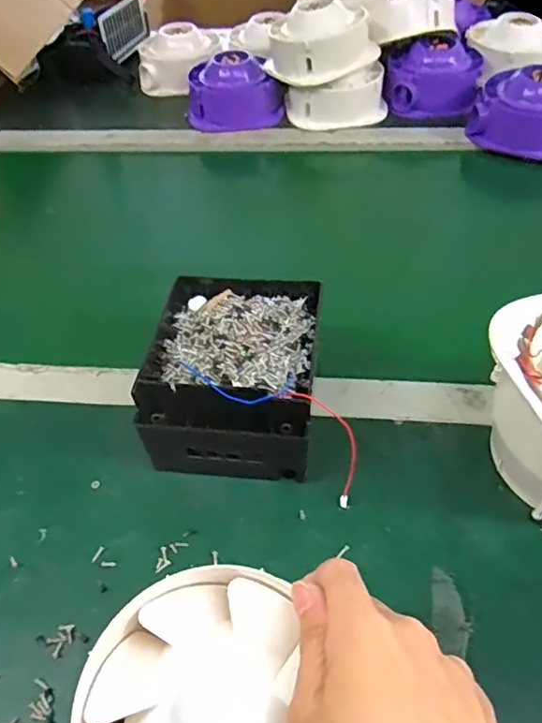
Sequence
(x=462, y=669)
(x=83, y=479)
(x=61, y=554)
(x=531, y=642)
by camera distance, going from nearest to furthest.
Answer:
1. (x=462, y=669)
2. (x=531, y=642)
3. (x=61, y=554)
4. (x=83, y=479)

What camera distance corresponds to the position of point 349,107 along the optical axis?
29.52 inches

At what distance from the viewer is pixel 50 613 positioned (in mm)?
339

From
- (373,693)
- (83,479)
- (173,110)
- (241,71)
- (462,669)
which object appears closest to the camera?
(373,693)

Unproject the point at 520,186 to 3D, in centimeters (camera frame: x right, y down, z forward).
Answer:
(35.1, -24.5, 78.3)

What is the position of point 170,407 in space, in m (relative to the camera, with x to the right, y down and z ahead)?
(-0.068, 0.032, 0.372)

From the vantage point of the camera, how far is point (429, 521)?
1.213 feet

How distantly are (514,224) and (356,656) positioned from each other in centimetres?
77.1

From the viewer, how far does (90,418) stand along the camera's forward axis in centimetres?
44.2

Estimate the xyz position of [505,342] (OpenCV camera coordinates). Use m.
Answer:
(0.146, -0.012, 0.344)

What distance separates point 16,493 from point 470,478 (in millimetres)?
331

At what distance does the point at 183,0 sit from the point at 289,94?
3.535 feet

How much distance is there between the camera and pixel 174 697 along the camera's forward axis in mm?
239

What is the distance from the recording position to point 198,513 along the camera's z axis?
0.383 m

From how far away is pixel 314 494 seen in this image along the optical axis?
1.275ft

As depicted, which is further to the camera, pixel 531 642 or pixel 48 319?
pixel 48 319

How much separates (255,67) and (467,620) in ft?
2.373

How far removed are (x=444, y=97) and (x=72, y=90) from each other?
59.1 cm

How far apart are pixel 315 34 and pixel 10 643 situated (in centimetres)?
72.3

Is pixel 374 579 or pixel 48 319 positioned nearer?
pixel 374 579

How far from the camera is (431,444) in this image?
1.337ft

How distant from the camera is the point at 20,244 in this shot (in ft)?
3.750

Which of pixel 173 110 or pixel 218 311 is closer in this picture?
pixel 218 311
